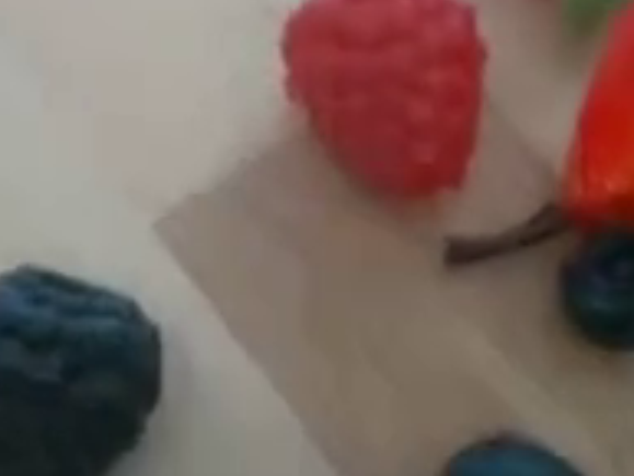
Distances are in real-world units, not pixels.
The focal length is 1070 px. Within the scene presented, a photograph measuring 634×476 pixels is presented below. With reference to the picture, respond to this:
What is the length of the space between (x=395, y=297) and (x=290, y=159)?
0.87 inches

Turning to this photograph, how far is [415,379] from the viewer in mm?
125

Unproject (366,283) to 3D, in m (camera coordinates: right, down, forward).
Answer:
(0.006, 0.006, 0.130)

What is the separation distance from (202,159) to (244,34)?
0.75 inches

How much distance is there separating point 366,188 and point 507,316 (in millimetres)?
23

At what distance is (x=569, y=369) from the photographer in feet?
0.420

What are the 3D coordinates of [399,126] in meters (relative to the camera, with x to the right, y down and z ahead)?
(0.009, -0.012, 0.124)

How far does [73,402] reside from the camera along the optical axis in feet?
0.340

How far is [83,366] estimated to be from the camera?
0.104 metres

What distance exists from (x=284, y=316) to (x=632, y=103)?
0.045 metres

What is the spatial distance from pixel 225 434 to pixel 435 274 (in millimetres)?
32

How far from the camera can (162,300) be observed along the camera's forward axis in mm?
127

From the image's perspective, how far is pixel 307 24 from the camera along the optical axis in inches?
4.97

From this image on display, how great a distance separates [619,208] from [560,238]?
1.0cm

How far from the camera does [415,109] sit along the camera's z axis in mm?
123

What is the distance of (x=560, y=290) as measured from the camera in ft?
0.418

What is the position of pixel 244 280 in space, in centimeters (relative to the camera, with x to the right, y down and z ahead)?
(-0.9, 0.5, 12.9)

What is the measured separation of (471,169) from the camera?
0.138m
